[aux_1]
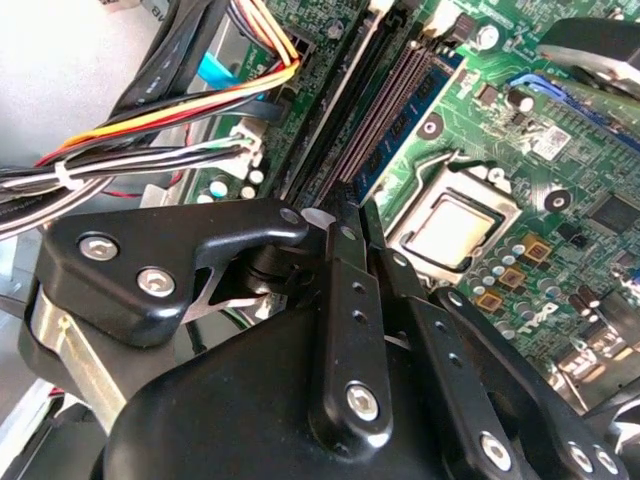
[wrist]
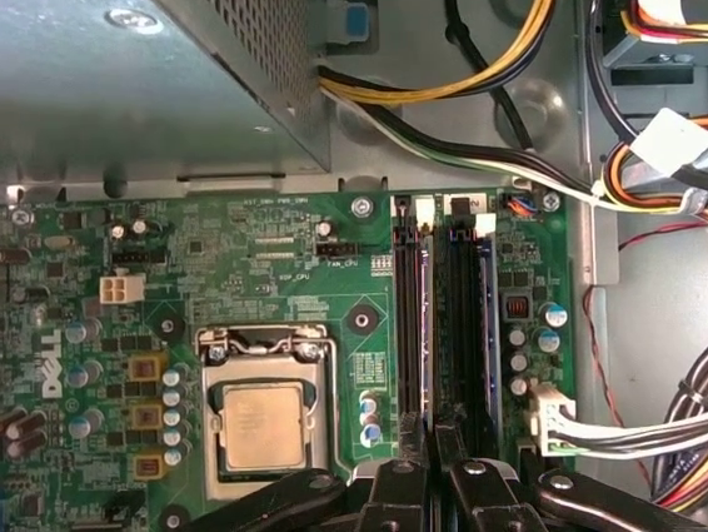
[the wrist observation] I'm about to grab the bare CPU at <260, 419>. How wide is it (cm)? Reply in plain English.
Just about 3.1 centimetres.
